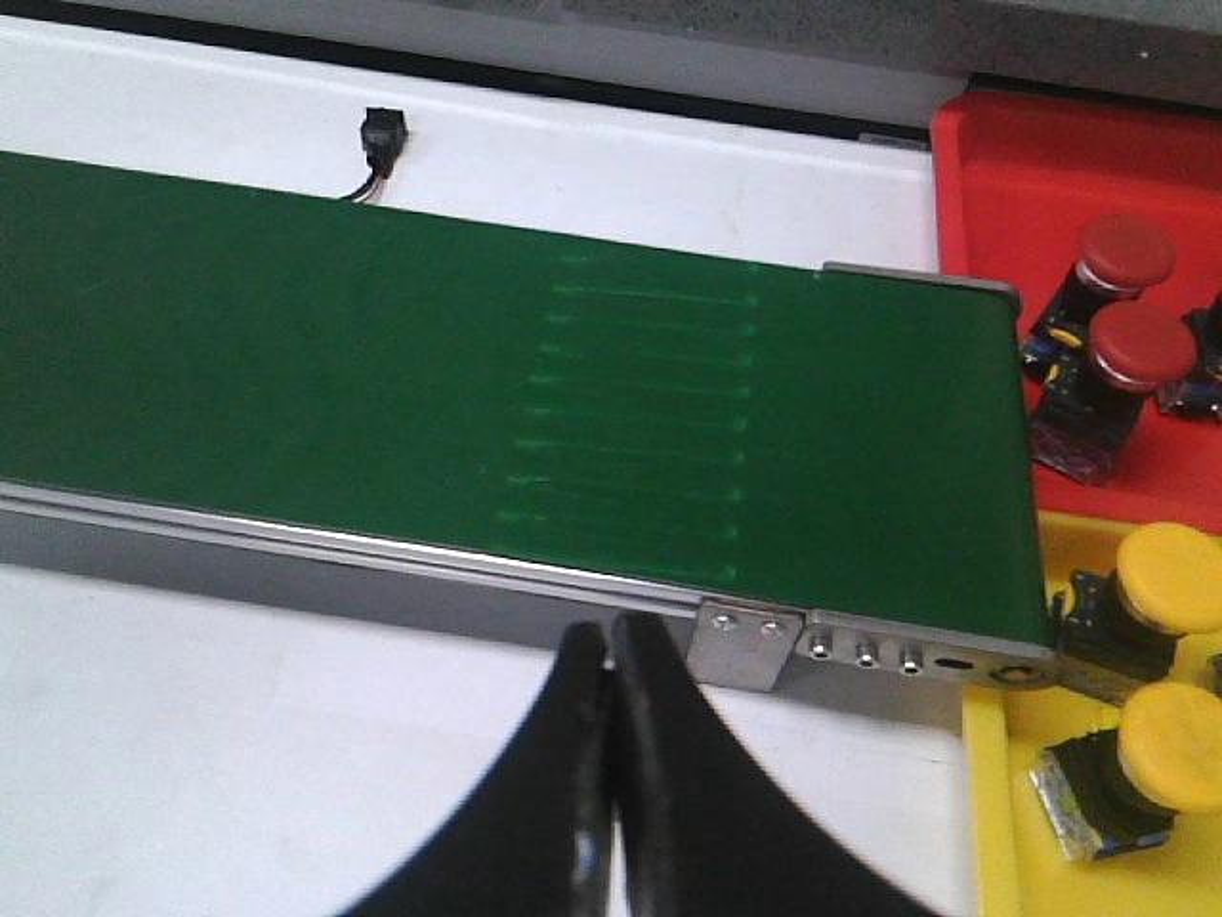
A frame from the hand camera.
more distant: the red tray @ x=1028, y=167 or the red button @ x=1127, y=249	The red tray.
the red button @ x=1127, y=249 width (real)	36mm.
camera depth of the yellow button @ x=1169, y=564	300mm.
